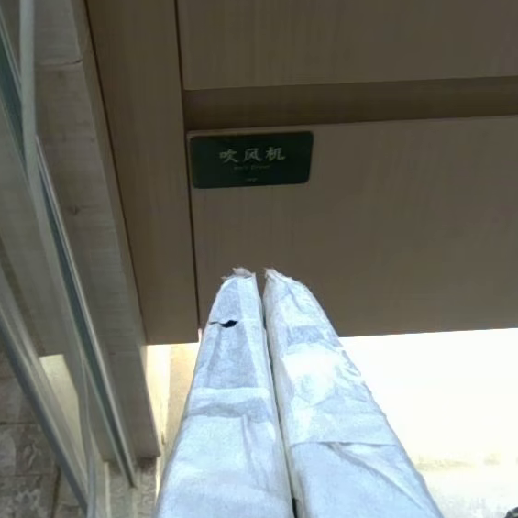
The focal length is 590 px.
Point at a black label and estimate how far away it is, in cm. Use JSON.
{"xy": [250, 159], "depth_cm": 48.6}
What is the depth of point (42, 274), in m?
0.343
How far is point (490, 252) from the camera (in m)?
0.579
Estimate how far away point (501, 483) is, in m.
0.806
